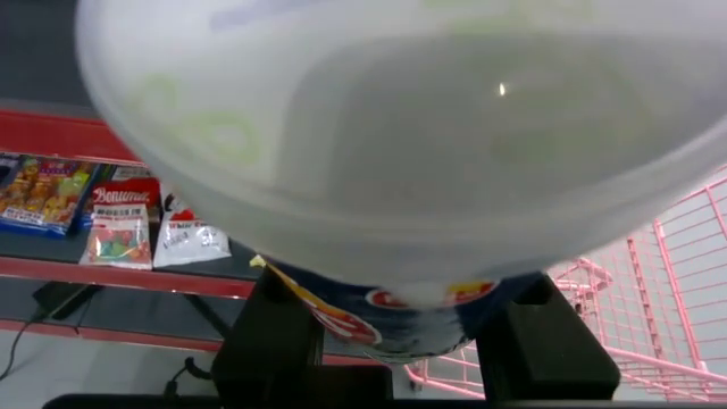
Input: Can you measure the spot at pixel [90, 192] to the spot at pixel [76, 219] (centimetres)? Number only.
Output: 5.7
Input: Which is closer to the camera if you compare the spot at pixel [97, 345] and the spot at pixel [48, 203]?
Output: spot at pixel [48, 203]
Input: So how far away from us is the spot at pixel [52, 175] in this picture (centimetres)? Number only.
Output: 71.4
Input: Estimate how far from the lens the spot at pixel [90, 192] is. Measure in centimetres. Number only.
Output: 71.5
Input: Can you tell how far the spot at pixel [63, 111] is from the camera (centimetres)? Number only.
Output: 30.9
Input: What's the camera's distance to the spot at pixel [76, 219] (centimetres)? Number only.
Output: 69.2
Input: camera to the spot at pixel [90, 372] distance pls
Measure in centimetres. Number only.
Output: 102.2
